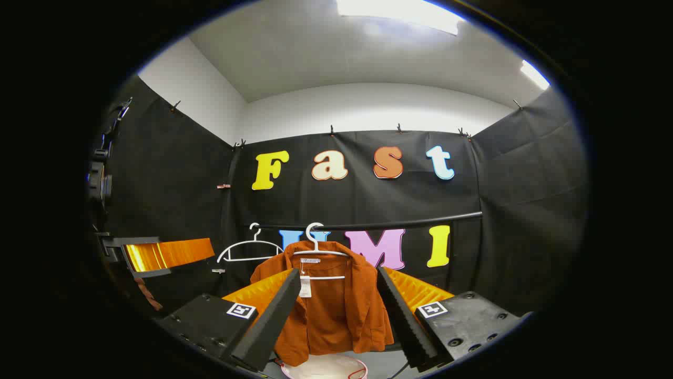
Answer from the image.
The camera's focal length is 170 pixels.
What's the extra depth of the spot at 409,98 beyond the dark rail at 378,225 in centimetres? Digits only. 127.0
Can you tell if the spot at 211,285 is more than 30 cm away from the camera? Reply YES or NO. YES
how far between the spot at 409,98 and the dark rail at 378,225
Measure in centimetres. Digits only. 205.4
Using depth, how far is the spot at 253,200 from the spot at 317,91 in centimetres? Digits only. 176.2
The spot at 259,159 — depth in centimetres? Digits only. 112.9
